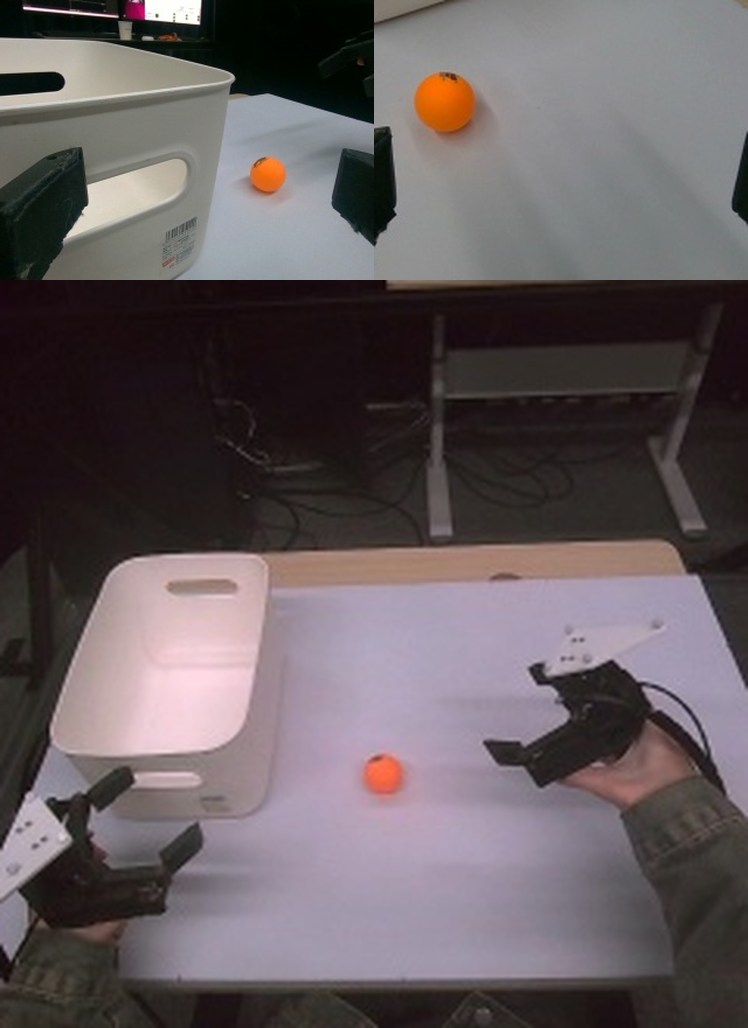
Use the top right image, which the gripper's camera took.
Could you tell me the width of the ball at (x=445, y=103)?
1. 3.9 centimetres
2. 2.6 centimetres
1.
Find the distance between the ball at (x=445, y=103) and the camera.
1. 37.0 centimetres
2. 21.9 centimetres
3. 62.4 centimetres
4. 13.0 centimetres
2.
